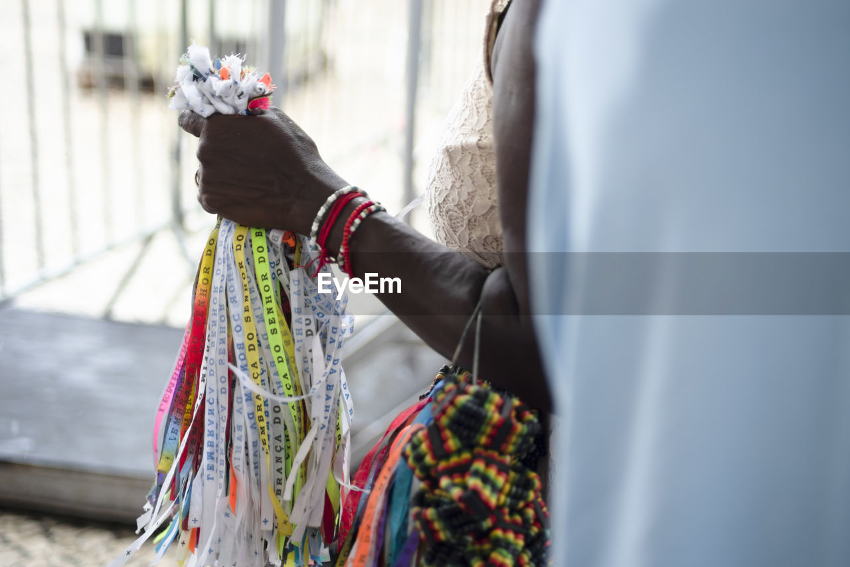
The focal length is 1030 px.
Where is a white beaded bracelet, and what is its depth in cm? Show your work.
Pixel: (328, 206)
Endpoints: (310, 239), (348, 185)
Span in the image = √((348 − 310)² + (239 − 185)²) = 66 px
True span ≈ 5.0 cm
Depth = focal length × true span / span in the image = 1030 × 5.0 / 66 = 78.0 cm
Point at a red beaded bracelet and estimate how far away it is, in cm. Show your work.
Pixel: (351, 230)
Endpoints: (340, 267), (368, 200)
Span in the image = √((368 − 340)² + (267 − 200)²) = 73 px
True span ≈ 5.5 cm
Depth = focal length × true span / span in the image = 1030 × 5.5 / 73 = 77.6 cm
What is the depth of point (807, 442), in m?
0.575
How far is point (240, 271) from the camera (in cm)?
86.7
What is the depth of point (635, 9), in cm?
55.7
